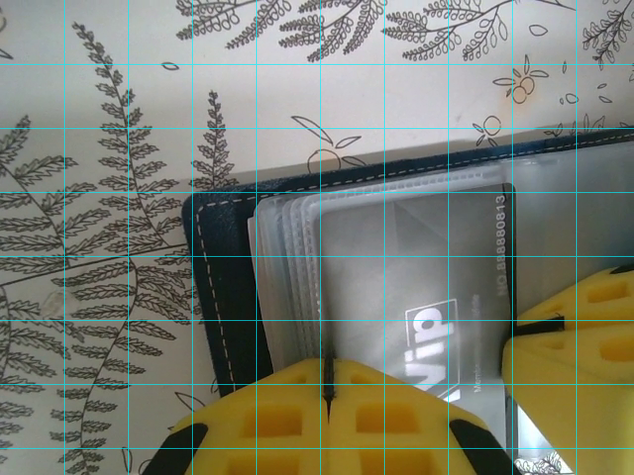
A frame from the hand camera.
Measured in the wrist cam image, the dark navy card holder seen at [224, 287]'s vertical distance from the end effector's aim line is 2.2 cm up.
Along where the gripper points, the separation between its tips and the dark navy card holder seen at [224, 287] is 0.7 cm.
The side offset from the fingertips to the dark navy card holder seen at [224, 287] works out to 2.4 cm left.
